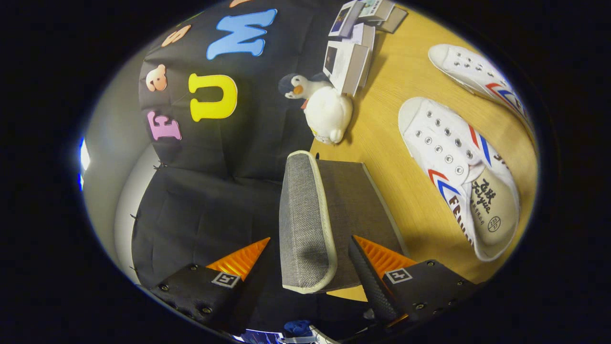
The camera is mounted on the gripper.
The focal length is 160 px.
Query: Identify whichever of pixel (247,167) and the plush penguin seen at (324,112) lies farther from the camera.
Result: pixel (247,167)
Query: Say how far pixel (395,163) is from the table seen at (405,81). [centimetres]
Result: approx. 18.9 centimetres
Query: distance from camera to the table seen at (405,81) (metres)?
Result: approx. 0.195 metres
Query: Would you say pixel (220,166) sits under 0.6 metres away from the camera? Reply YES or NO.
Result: NO
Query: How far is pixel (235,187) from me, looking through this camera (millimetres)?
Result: approx. 1026 millimetres
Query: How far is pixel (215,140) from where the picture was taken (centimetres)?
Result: approx. 86.2 centimetres
